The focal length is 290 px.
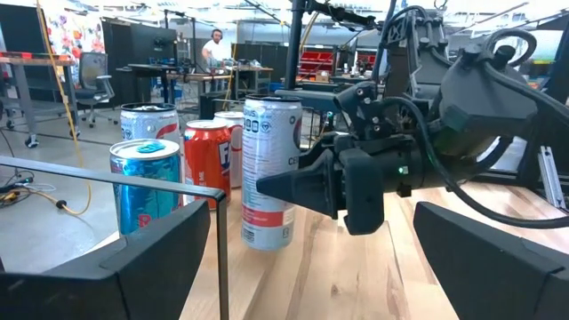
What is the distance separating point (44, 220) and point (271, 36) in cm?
385.3

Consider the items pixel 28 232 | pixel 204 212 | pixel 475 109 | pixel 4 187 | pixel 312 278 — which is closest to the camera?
pixel 204 212

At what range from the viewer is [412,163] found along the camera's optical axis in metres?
0.268

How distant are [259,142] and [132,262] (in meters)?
0.213

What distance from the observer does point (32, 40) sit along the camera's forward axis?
3.770 m

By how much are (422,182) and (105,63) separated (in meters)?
5.217

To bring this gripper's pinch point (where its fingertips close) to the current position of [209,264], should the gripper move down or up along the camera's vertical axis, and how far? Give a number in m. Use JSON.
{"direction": "down", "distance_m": 0.090}

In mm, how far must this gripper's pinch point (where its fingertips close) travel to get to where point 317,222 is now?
398

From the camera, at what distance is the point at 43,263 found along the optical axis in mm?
1677

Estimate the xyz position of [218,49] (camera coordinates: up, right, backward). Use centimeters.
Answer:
(186.6, -112.3, -469.0)

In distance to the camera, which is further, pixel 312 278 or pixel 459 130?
pixel 312 278

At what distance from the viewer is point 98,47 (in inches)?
174.54

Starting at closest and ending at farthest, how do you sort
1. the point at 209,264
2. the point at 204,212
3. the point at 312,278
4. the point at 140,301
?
the point at 140,301 < the point at 204,212 < the point at 209,264 < the point at 312,278

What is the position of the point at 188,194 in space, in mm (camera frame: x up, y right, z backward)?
(-17, -54, -158)

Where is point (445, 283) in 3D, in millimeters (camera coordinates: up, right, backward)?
(-38, 50, -90)

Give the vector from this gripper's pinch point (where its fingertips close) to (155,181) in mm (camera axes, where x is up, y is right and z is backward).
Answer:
(8, -87, -58)

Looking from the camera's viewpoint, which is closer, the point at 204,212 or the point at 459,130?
the point at 204,212

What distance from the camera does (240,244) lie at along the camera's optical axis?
36.6 centimetres

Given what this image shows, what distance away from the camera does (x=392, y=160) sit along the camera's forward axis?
269mm

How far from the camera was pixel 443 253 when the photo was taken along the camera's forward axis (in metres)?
0.091

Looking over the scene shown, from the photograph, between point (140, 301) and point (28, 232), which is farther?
point (28, 232)

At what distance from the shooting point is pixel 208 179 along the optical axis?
397 mm

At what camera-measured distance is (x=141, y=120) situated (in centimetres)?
28.3

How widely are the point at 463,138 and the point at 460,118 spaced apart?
0.026 metres

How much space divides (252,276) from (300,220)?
18.3cm

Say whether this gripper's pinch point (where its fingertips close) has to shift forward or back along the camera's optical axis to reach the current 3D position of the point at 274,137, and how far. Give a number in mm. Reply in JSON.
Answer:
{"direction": "forward", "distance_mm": 157}

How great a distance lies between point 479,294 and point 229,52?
16.761 feet
